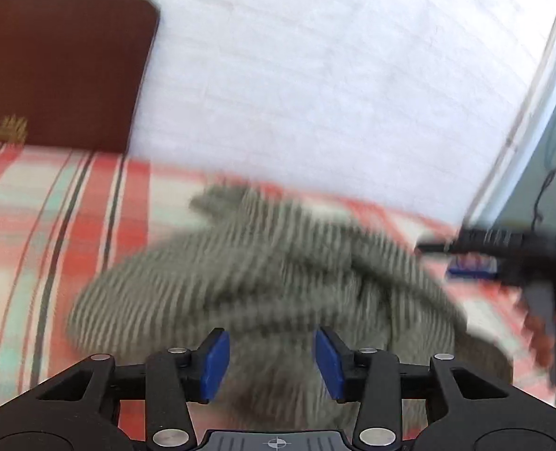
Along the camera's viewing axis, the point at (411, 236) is 0.591 meters out.
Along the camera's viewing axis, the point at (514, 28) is 0.582 meters out.
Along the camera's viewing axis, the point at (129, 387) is 0.085 meters out.
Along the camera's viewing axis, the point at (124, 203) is 0.391 meters out.
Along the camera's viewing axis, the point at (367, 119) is 0.626 meters out.
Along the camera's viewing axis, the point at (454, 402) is 0.066 meters out.
